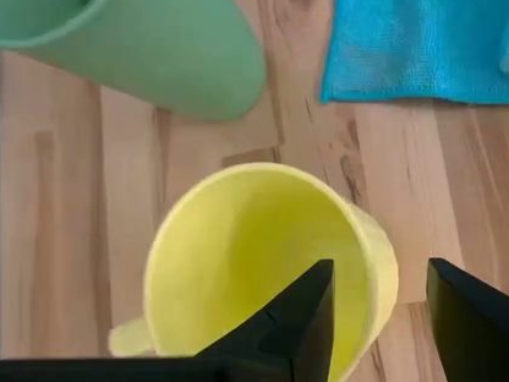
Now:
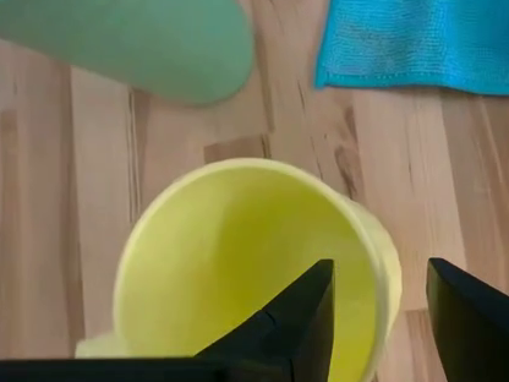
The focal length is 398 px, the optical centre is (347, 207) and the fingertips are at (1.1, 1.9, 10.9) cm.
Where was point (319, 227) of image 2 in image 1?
[325, 227]
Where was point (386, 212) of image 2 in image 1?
[385, 214]
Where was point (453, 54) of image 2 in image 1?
[443, 68]
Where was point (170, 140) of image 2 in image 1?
[190, 153]
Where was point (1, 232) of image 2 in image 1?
[37, 241]
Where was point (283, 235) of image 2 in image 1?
[293, 236]
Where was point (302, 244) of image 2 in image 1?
[310, 242]
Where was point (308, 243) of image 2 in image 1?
[315, 241]
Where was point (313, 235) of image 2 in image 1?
[319, 235]
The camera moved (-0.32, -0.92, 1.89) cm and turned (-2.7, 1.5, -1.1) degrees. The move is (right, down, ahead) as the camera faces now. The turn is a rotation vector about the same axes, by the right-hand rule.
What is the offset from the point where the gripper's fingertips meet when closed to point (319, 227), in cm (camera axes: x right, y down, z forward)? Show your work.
Same point in image 1: (325, 227)
Lens distortion: small
Corrected for the turn = (325, 227) rotated by (2.7, -1.5, 1.1) degrees = (314, 208)
Parallax in y = 208 - 227 = -19 px
Pixels from centre = 208 - 207 = 1 px
Depth = (focal length * move down - pixels from centre * move ahead) / parallax = (398 * (-0.92) - 1 * 1.89) / (-19) = (-366.16 - 1.89) / (-19) = -368.05 / (-19) = 19.4 cm
Right of the camera = (x - centre x) * depth / focal length = (319 - 347) * 19.4 / 398 = -1.4 cm
Down from the camera = (y - centre y) * depth / focal length = (227 - 207) * 19.4 / 398 = 1.0 cm
From the fingertips = (right, down, depth) - fingertips = (-1.4, 1.0, 19.4) - (1.1, 1.9, 10.9) = (-2.5, -0.9, 8.5) cm
Would closing now pinch that exact spot? no
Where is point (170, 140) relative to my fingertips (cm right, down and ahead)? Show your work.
Same point in image 1: (190, 153)
Lens distortion: small
Corrected for the turn = (190, 153) rotated by (2.7, -1.5, 1.1) degrees = (178, 130)
Parallax in y = 130 - 140 = -10 px
Pixels from centre = 130 - 207 = -77 px
Depth = (focal length * move down - pixels from centre * move ahead) / parallax = (398 * (-0.92) - (-77) * 1.89) / (-10) = (-366.16 - (-145.53)) / (-10) = -220.63 / (-10) = 22.1 cm
Right of the camera = (x - centre x) * depth / focal length = (170 - 347) * 22.1 / 398 = -9.8 cm
Down from the camera = (y - centre y) * depth / focal length = (140 - 207) * 22.1 / 398 = -3.7 cm
From the fingertips = (right, down, depth) - fingertips = (-9.8, -3.7, 22.1) - (1.1, 1.9, 10.9) = (-10.9, -5.6, 11.2) cm
Would closing now pinch that exact spot? no
